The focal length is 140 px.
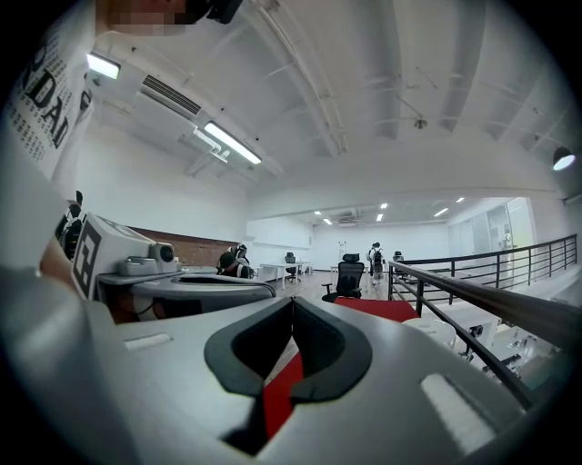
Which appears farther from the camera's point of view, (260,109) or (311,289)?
(311,289)

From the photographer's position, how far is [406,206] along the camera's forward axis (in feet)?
14.663

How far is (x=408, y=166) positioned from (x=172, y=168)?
466.2 cm

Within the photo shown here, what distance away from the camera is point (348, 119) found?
1926mm

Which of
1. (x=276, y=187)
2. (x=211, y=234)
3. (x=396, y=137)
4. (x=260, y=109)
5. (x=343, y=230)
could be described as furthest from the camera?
(x=343, y=230)

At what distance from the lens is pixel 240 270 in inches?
72.57

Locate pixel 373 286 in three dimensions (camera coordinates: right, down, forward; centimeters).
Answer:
(258.1, 176.3, 388.6)

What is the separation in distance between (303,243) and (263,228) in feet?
8.055

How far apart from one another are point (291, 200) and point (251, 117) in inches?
73.86

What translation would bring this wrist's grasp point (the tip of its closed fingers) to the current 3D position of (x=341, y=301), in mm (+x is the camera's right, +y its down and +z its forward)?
(405, 519, 923)

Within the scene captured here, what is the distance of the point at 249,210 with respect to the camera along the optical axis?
3.789 meters

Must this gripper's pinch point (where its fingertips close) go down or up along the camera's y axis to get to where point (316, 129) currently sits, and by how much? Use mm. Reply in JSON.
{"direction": "up", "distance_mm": 1942}

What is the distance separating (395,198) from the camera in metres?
2.139

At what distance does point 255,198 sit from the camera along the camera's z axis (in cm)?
371.5

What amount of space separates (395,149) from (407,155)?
11.18 inches

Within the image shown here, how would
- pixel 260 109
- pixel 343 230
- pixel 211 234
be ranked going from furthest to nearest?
1. pixel 343 230
2. pixel 211 234
3. pixel 260 109

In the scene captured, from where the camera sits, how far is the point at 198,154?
2352 mm

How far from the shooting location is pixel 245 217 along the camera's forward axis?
378.3cm

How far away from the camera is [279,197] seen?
3.324m

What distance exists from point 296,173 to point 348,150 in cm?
131.9

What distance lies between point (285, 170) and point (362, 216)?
11.968 ft

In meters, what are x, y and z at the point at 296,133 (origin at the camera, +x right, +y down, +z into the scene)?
(0.068, -1.865, 2.243)

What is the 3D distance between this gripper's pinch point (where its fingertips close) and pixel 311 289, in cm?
416.3

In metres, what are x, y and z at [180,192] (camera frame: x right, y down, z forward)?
(-2.328, -0.828, 2.299)

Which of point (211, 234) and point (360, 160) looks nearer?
point (360, 160)

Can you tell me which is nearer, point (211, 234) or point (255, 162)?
point (255, 162)

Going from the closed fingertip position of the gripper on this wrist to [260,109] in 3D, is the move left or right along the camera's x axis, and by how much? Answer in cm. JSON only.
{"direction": "left", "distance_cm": 51.4}
